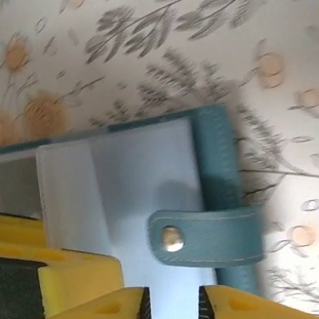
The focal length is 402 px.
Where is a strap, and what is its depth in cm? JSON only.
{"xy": [203, 239], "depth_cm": 14.7}
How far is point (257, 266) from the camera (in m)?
0.170
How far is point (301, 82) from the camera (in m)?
0.153
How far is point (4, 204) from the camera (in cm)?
21.5
